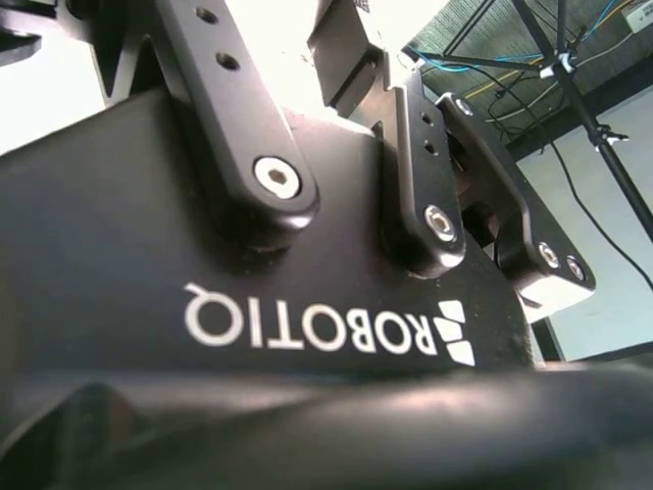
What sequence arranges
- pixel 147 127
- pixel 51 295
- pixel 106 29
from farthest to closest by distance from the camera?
pixel 106 29 → pixel 147 127 → pixel 51 295

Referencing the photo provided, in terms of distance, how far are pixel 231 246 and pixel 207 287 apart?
10 millimetres

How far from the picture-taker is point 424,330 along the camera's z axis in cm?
9.3

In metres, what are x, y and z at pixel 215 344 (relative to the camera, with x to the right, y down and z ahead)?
(-0.018, 0.017, 0.068)

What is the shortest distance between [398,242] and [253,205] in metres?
0.040

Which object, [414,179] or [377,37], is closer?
[414,179]

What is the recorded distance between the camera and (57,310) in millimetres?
60

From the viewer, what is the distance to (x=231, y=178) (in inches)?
2.98

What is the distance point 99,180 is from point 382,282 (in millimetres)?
62

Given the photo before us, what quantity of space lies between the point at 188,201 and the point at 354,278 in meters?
0.039

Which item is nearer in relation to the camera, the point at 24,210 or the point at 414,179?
the point at 24,210

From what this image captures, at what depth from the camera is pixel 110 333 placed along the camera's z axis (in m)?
0.061

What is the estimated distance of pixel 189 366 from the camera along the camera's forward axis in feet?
0.210

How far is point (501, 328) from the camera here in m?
0.107

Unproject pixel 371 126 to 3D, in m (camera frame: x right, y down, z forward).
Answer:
(0.017, -0.040, 0.139)

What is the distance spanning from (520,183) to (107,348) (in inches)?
5.54

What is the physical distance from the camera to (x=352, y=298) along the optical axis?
8.7cm

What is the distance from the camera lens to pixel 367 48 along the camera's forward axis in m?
0.158

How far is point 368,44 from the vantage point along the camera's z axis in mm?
157

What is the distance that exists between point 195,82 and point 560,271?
0.385 ft

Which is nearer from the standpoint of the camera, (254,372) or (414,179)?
(254,372)

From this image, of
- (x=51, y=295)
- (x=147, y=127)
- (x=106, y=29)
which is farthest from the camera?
(x=106, y=29)

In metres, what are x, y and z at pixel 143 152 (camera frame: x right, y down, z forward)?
(-0.036, -0.018, 0.081)
